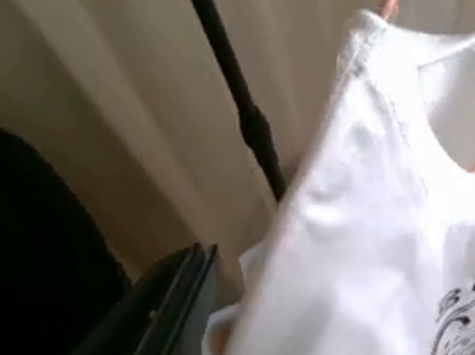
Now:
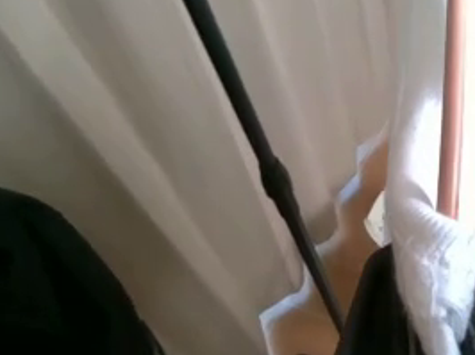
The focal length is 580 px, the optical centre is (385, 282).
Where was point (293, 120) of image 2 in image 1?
[280, 61]
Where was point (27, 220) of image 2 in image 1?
[1, 153]
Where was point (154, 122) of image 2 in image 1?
[135, 55]
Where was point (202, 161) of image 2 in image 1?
[184, 98]
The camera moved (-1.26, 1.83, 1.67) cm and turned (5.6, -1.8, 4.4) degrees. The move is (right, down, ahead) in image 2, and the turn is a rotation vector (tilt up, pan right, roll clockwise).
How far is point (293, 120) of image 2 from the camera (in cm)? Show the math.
In image 1: (280, 61)
Lens distortion: small
With the camera's turn undone = (280, 61) rotated by (-5.6, 1.8, -4.4) degrees = (288, 132)
Parallax in y = 132 - 120 = 12 px
Pixels from centre = 132 - 282 = -150 px
Depth = (focal length × move down - pixels from centre × move ahead) / parallax = (580 × 1.83 - (-150) × 1.67) / 12 = (1061.4 - (-250.5)) / 12 = 1311.9 / 12 = 109.3 cm
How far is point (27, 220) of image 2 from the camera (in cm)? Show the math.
In image 1: (1, 153)
Lens distortion: too large to triangulate
Depth by eye ≈ 55.7 cm
